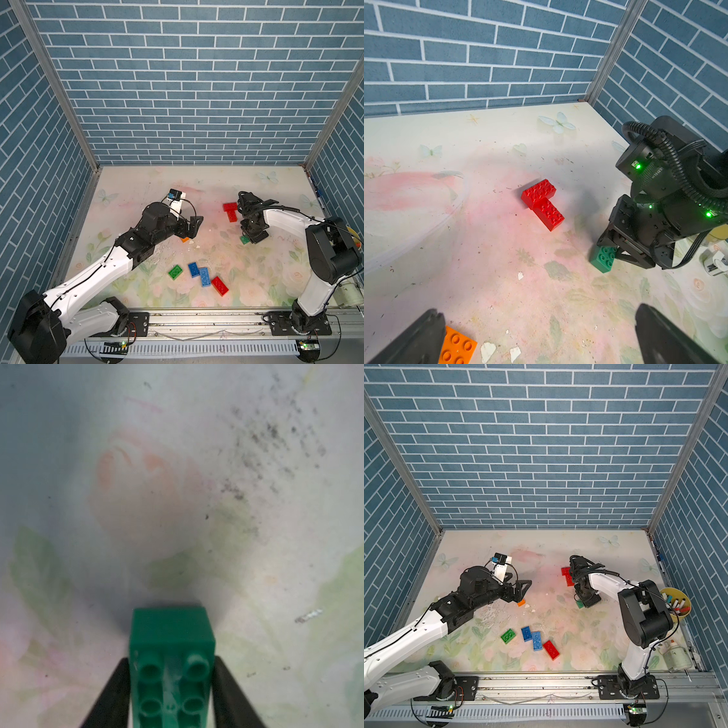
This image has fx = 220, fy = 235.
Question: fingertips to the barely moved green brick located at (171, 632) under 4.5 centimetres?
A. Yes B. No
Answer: A. Yes

